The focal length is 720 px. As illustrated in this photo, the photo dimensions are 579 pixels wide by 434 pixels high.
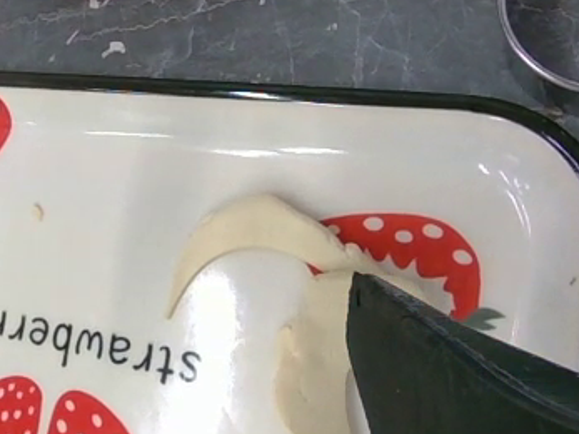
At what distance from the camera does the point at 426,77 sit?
0.263 metres

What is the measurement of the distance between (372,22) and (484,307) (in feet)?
0.349

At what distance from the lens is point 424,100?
249 mm

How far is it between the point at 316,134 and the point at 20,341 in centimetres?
14.5

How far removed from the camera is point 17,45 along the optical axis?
12.08 inches

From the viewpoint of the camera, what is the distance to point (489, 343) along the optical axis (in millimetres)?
114

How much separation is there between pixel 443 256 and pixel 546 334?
0.123ft

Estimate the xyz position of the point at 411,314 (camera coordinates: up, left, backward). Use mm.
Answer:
(-16, -19, -123)

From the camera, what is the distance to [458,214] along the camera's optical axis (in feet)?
0.818

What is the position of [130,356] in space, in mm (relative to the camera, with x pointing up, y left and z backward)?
(-53, 61, -271)

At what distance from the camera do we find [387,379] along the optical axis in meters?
0.131

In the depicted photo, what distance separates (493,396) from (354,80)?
0.187 m

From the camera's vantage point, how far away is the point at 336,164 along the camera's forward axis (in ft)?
0.856

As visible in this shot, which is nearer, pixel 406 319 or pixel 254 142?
pixel 406 319

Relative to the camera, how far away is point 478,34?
10.27 inches

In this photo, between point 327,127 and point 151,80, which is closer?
point 327,127

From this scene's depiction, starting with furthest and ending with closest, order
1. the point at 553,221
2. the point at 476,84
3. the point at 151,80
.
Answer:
the point at 151,80 → the point at 476,84 → the point at 553,221

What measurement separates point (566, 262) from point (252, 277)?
0.098m

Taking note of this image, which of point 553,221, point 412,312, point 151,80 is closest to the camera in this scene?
point 412,312

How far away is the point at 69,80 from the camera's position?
0.948 ft

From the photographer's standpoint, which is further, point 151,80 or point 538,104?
point 151,80

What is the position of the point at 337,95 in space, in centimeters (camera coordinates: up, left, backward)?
(4.2, -1.6, -25.8)

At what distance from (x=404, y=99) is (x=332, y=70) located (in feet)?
0.108
